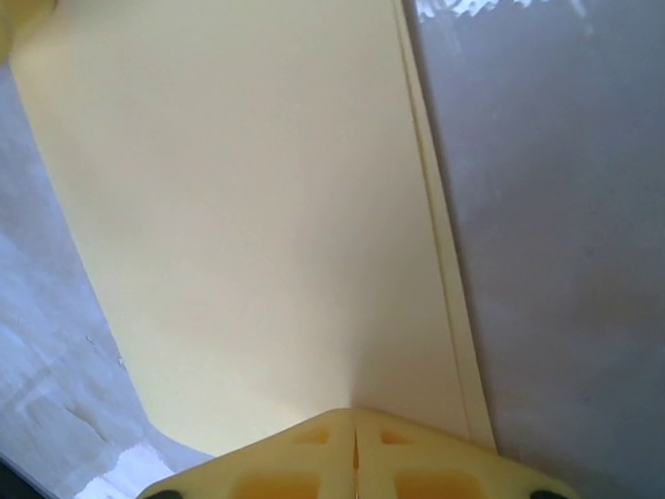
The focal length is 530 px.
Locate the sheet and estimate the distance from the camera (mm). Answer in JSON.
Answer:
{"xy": [236, 201], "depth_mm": 85}

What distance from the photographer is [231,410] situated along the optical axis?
11.7 centimetres

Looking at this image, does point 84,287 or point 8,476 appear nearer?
point 84,287

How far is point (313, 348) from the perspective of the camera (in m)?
0.089

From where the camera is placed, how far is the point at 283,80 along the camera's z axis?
0.068 metres

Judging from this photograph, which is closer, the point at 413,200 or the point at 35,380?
the point at 413,200

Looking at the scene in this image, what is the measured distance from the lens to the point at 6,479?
31.9 centimetres

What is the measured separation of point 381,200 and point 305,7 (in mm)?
25

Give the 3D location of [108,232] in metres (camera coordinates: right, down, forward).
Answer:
(-0.048, -0.004, 0.115)

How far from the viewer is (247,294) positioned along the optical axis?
0.094 meters

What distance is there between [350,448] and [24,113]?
10.0 centimetres

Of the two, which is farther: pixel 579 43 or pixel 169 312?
pixel 169 312

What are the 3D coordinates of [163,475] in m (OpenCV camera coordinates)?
(-0.051, 0.069, 0.166)

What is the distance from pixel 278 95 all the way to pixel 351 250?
0.023m

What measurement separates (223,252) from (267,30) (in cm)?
4.0

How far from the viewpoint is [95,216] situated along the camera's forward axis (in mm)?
116

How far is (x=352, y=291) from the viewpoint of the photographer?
0.254 feet

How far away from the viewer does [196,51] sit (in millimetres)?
75
